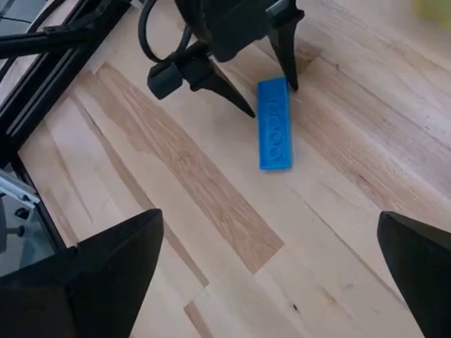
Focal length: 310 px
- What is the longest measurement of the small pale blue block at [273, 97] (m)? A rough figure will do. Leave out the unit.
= 0.10
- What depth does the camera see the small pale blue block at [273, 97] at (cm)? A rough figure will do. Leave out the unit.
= 32
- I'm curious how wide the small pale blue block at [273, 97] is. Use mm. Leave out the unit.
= 33
